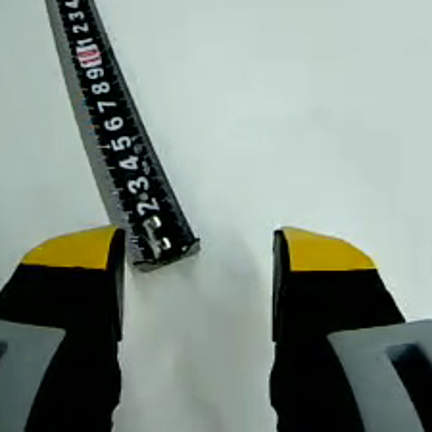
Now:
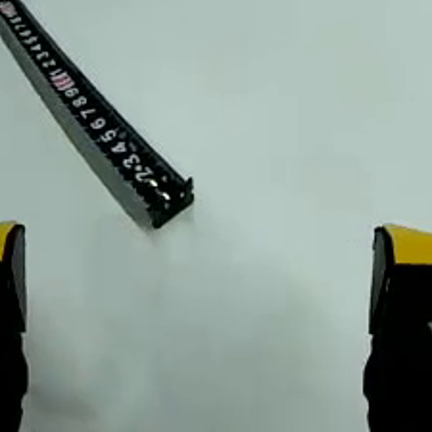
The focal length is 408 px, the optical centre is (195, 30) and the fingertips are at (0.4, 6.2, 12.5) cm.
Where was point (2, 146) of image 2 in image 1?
[6, 116]
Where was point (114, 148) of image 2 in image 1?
[123, 162]
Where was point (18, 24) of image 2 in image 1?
out of view
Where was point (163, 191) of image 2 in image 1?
[164, 236]
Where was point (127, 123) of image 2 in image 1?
[146, 134]
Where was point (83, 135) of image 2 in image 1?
[92, 133]
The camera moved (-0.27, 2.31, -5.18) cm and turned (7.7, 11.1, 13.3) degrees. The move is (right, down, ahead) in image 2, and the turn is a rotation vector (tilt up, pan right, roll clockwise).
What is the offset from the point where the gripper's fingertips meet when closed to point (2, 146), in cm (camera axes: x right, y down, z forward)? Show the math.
Same point in image 1: (6, 116)
Lens distortion: large, but it has little effect on this depth
Without the rotation = (6, 116) rotated by (-7.7, -11.1, -13.3) degrees = (-76, 248)
Shift in y = 248 − 146 = 102 px
Pixels from centre = 248 − 30 = 218 px
Depth = (focal length × move down − pixels from centre × move ahead) / shift = (408 × 2.31 − 218 × (-5.18)) / 102 = (942.48 − (-1129.24)) / 102 = 2071.72 / 102 = 20.3 cm
Right of the camera ≈ -10.7 cm
Down from the camera ≈ 6.5 cm
From the fingertips = (right, down, depth) − fingertips = (-10.7, 6.5, 20.3) − (0.4, 6.2, 12.5) = (-11.1, 0.3, 7.8) cm
Between the fingers? no
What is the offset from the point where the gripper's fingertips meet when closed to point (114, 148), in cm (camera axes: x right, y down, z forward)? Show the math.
Same point in image 1: (123, 162)
Lens distortion: small
Without the rotation = (123, 162) rotated by (-7.7, -11.1, -13.3) degrees = (75, 258)
Shift in y = 258 − 148 = 110 px
Pixels from centre = 258 − 30 = 228 px
Depth = (focal length × move down − pixels from centre × move ahead) / shift = (408 × 2.31 − 228 × (-5.18)) / 110 = (942.48 − (-1181.04)) / 110 = 2123.52 / 110 = 19.3 cm
Right of the camera ≈ -4.0 cm
Down from the camera ≈ 5.9 cm
From the fingertips = (right, down, depth) − fingertips = (-4.0, 5.9, 19.3) − (0.4, 6.2, 12.5) = (-4.4, -0.3, 6.8) cm
Between the fingers? no
